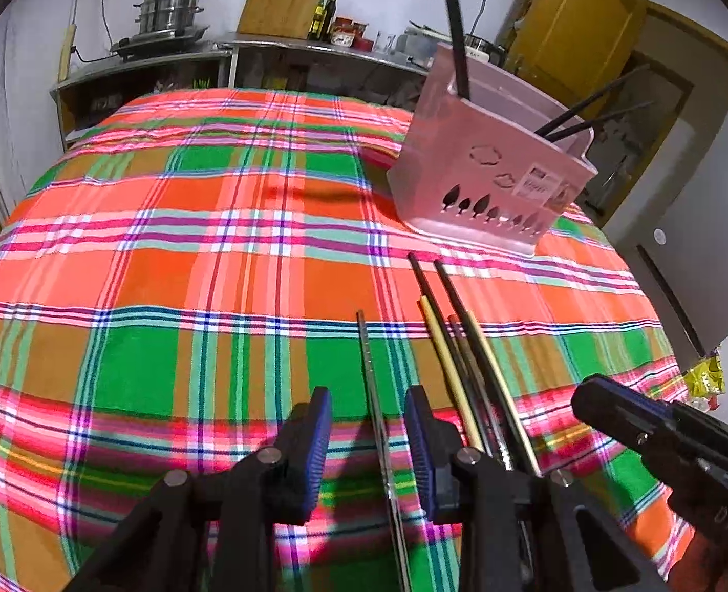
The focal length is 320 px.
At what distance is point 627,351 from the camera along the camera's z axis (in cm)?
22.8

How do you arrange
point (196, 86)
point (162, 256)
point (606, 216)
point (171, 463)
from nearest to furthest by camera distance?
point (171, 463) → point (162, 256) → point (196, 86) → point (606, 216)

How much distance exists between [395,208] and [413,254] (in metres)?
0.059

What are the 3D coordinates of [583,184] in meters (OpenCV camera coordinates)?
(0.183, -0.097, 0.206)

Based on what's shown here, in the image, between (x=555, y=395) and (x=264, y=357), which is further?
(x=555, y=395)

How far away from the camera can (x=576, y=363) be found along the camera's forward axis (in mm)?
197

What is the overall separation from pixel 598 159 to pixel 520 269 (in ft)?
12.551

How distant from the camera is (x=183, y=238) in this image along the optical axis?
0.168 m

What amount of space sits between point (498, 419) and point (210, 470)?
143 millimetres

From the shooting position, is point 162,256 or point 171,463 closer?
point 171,463

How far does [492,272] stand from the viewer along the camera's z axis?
0.232m

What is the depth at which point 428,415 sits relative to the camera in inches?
3.90

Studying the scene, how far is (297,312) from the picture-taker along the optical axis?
0.161 metres

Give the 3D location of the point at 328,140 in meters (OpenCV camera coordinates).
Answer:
(-0.037, -0.162, 0.297)

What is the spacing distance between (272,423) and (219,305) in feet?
0.215

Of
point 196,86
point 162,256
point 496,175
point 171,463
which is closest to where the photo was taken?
point 171,463

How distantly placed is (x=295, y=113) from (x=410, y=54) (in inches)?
48.87

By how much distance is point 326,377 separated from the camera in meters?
0.145

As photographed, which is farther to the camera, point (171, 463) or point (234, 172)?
point (234, 172)

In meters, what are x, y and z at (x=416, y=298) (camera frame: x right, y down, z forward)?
(0.032, 0.002, 0.192)

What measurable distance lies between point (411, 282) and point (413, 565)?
0.160 metres

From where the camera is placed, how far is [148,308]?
0.134 m

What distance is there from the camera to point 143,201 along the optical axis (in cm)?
17.9
